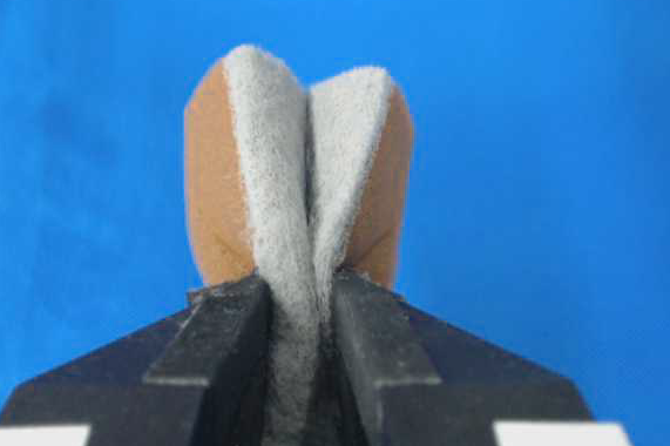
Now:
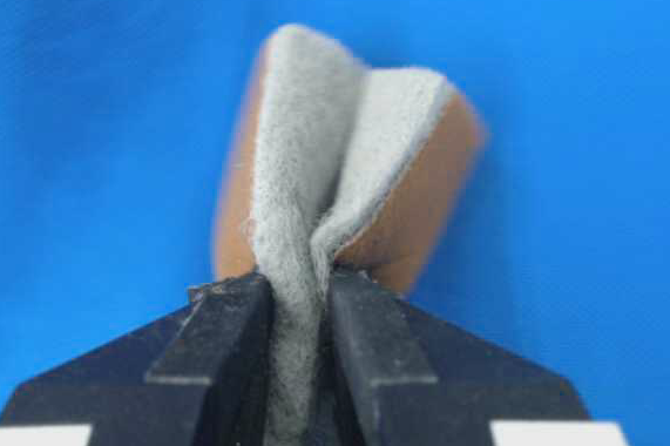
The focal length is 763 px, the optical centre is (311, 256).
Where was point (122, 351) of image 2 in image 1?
on the gripper
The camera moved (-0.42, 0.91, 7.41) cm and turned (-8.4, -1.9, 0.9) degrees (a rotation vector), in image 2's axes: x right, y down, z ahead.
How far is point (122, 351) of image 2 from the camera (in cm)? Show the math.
Same point in image 1: it moves with the camera, so can't triangulate
Depth ≈ 9.5 cm
